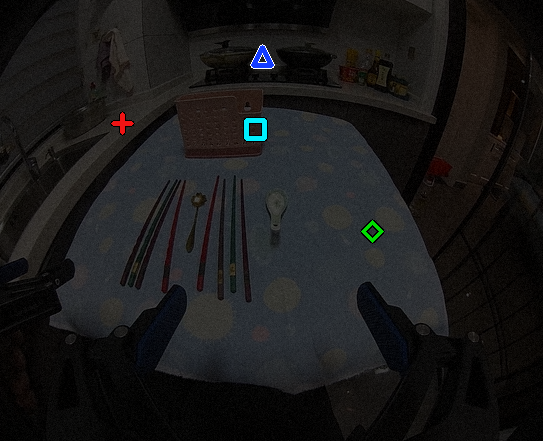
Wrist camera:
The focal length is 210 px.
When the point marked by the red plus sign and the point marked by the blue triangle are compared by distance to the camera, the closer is the point marked by the red plus sign.
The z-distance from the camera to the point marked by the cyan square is 16.2 inches.
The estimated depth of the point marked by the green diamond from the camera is 12.6 inches.
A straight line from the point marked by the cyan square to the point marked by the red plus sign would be 21.8 inches long.
